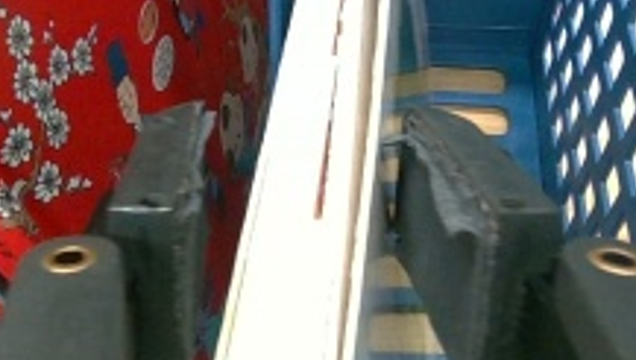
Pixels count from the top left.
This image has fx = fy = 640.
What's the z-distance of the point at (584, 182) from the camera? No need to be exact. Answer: Approximately 20 cm
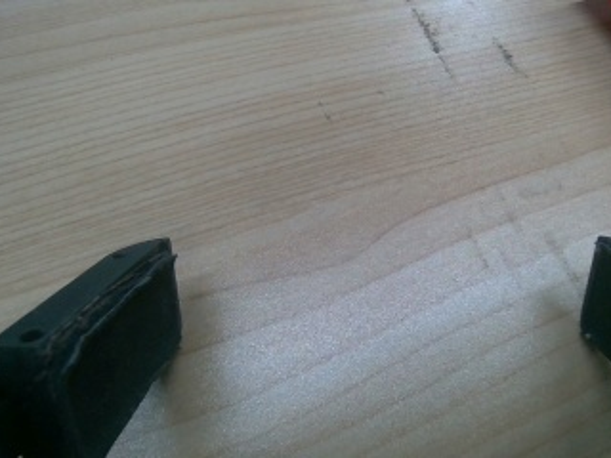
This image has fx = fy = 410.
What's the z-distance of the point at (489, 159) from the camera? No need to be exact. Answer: Approximately 11 cm
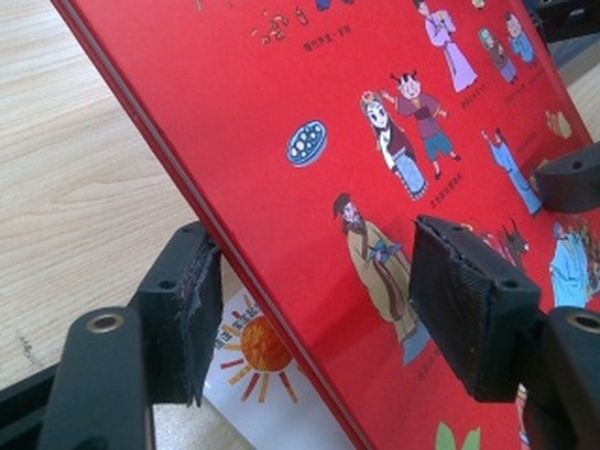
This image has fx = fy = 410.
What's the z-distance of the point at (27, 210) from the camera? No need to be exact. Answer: Approximately 19 cm
